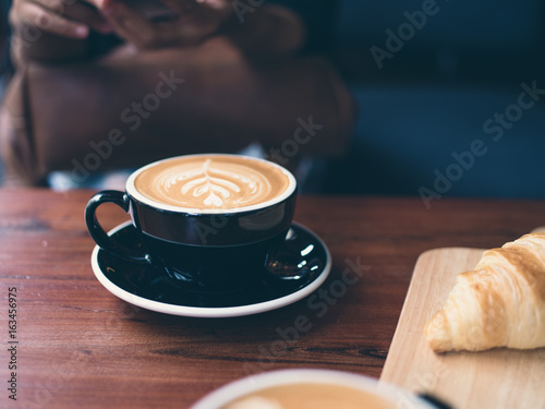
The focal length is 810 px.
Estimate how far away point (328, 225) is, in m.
0.648
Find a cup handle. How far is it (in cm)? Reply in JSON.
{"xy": [104, 235], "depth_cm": 52.9}
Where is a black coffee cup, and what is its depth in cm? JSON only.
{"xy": [198, 232], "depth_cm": 49.3}
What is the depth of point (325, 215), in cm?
66.8
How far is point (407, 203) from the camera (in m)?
0.702
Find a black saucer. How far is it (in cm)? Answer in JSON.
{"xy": [240, 301], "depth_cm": 50.1}
